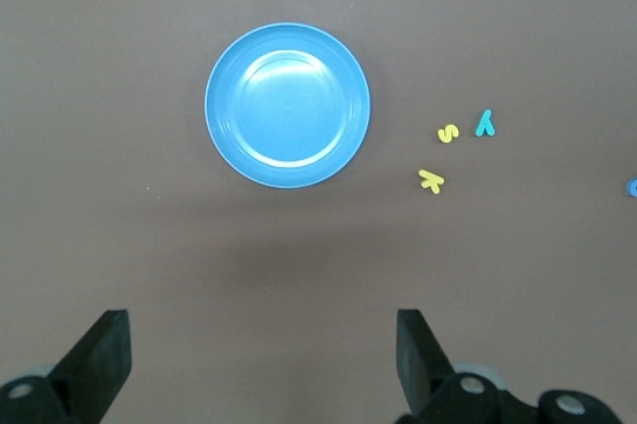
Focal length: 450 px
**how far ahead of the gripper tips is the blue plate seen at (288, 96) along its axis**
Still 40.3 centimeters.

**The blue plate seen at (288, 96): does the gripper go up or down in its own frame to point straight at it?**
You'd move up.

